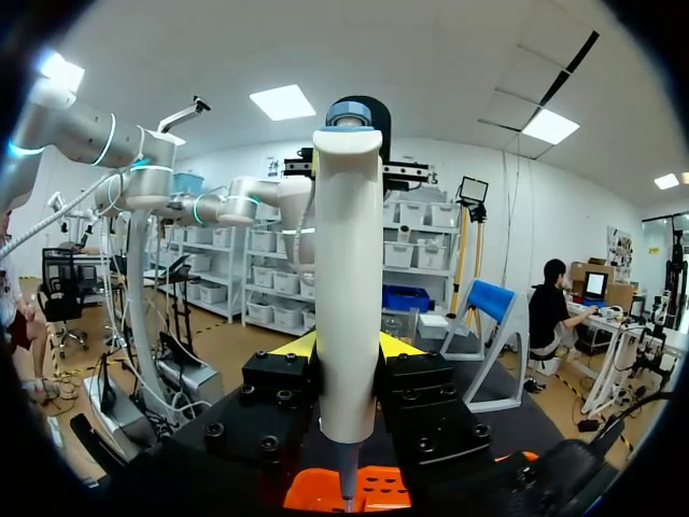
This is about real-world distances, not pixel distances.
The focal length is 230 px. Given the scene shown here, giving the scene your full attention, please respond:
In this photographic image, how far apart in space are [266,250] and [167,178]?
7.089 feet

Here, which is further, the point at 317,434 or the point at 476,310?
the point at 476,310

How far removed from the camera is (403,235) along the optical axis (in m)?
2.021

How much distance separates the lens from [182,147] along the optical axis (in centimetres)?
298.0

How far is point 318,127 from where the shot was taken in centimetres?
266.3

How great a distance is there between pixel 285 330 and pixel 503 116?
3.413 m

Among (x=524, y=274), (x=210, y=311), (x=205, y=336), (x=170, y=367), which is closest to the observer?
(x=170, y=367)

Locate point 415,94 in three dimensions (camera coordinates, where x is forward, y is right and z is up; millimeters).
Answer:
(1766, 645, 1537)

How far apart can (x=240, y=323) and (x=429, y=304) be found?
2282 mm

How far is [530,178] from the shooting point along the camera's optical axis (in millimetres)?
2333

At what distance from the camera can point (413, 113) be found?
2123mm

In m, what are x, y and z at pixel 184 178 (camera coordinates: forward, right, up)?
(2.755, -2.588, 1.154)

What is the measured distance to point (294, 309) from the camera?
98.75 inches

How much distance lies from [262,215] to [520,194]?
3368 millimetres

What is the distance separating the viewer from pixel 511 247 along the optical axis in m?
2.394

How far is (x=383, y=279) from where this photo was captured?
8.964 feet

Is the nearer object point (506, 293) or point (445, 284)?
point (506, 293)

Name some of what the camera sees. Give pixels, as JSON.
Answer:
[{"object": "pipette", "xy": [348, 290]}]
